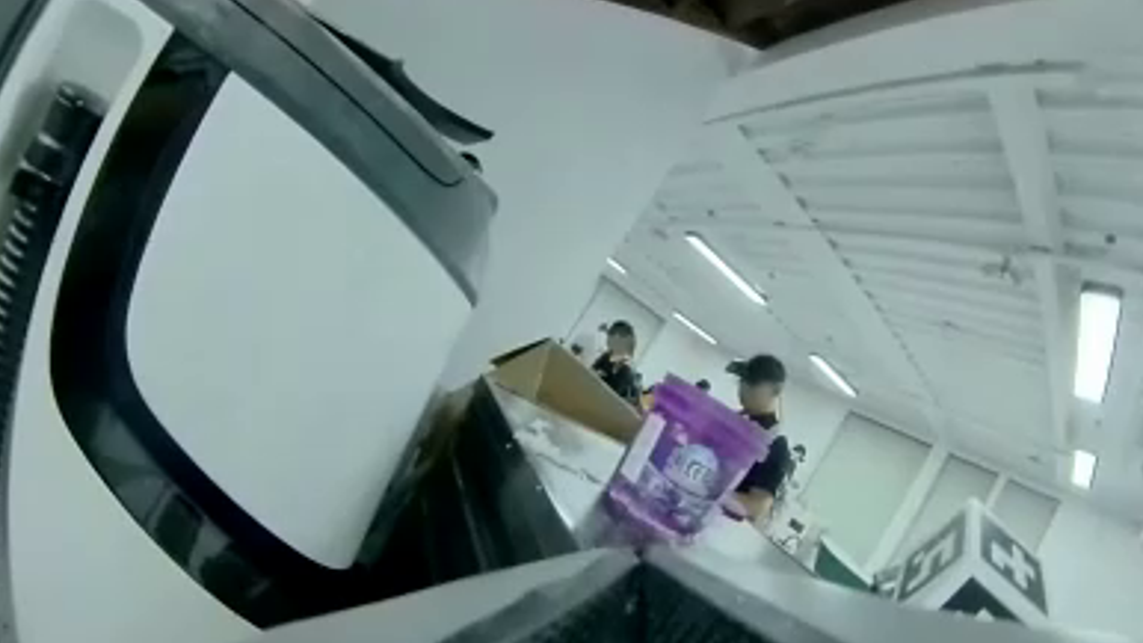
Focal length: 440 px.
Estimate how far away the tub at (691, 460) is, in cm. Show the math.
True span ≈ 11.9 cm
Edge pixels: (637, 442), (722, 496)
Span in the image = √((722 − 637)² + (496 − 442)²) = 101 px
Distance from the camera = focal length × true span ÷ span in the image = 440 × 11.9 ÷ 101 = 51.8 cm
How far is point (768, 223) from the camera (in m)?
3.411
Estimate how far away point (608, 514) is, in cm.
44.7
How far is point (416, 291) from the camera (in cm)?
29.6
